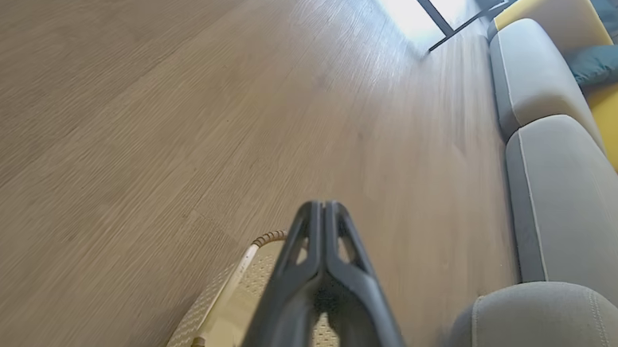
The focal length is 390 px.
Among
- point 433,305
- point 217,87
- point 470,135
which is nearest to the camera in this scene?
point 217,87

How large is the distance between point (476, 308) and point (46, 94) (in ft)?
2.700

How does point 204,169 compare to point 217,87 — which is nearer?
point 204,169

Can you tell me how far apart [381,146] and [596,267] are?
703 millimetres

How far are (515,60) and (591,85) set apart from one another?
1.889ft

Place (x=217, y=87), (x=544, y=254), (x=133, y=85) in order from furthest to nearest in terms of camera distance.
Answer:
(x=544, y=254) → (x=217, y=87) → (x=133, y=85)

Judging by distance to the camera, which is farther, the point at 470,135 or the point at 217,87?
the point at 470,135

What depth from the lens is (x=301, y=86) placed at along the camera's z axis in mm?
921

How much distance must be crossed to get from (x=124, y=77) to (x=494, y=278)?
1.103m

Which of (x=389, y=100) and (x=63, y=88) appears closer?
(x=63, y=88)

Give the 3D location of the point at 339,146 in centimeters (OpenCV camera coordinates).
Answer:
(7.1, -6.6, 91.8)

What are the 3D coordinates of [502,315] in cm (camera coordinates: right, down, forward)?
(36.3, 26.7, 71.0)

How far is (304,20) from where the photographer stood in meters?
1.066

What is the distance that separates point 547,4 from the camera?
2399 mm

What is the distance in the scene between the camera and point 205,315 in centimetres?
41.6

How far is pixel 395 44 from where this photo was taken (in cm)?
144.4

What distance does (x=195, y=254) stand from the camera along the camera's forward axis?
56.6cm

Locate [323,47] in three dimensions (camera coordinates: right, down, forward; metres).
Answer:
(0.039, -0.351, 1.069)

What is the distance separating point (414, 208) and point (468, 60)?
1374 mm

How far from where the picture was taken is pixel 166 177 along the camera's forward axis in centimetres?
59.2

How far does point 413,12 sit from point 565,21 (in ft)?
4.388

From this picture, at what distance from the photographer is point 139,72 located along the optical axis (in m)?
0.643

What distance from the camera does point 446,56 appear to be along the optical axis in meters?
1.802
